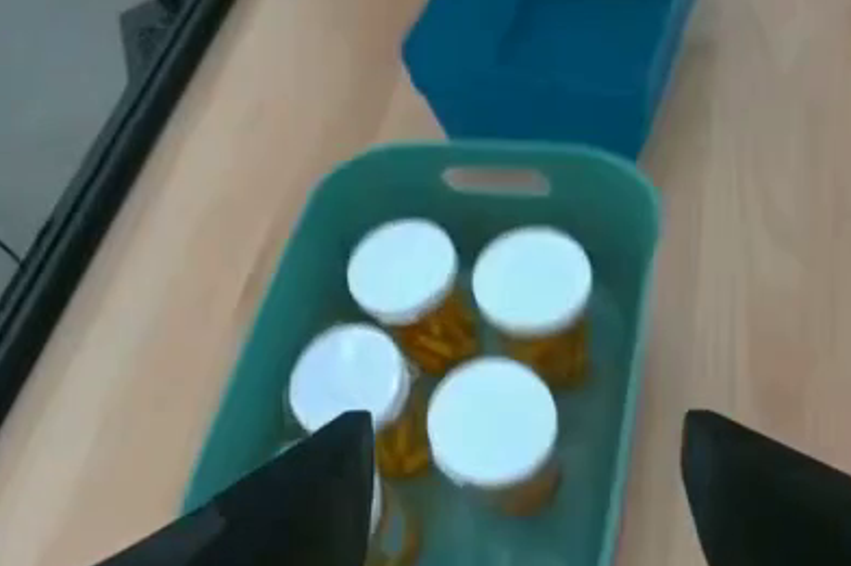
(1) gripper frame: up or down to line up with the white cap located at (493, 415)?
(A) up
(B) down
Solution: B
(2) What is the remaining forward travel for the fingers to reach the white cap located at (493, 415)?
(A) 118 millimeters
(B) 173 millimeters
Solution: A
